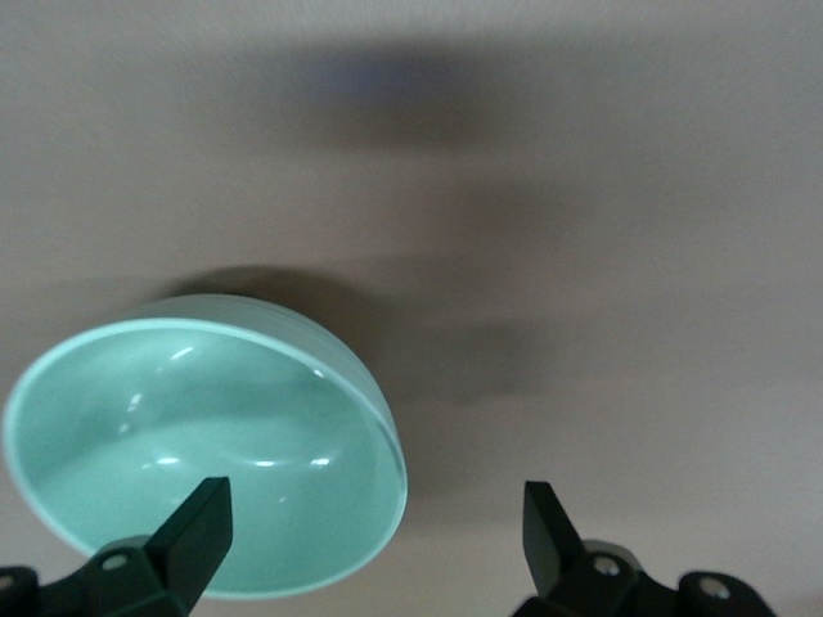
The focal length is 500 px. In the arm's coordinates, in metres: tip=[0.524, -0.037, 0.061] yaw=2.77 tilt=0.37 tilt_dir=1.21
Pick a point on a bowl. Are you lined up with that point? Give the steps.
Bowl: at (193, 388)
Going straight down, the gripper lands at: (387, 378)
Error right in the picture: about -0.082 m
Error up in the picture: about 0.003 m
Picture right, in the arm's axes = (cos(yaw), sin(yaw)) = (cos(2.77), sin(2.77)) = (-0.932, 0.363)
Picture up, in the arm's axes = (-sin(yaw), cos(yaw)) = (-0.363, -0.932)
Move = error right * picture right + error up * picture up = -0.082 * (-0.932, 0.363) + 0.003 * (-0.363, -0.932) = (0.075, -0.033) m
Goal = tip + move = (0.524, -0.037) + (0.075, -0.033) = (0.599, -0.070) m
Length of the move = sqrt(0.075^2 + (-0.033)^2) = 0.082 m
Lined up (within 0.02 m)? 0.082 >= 0.02, so no
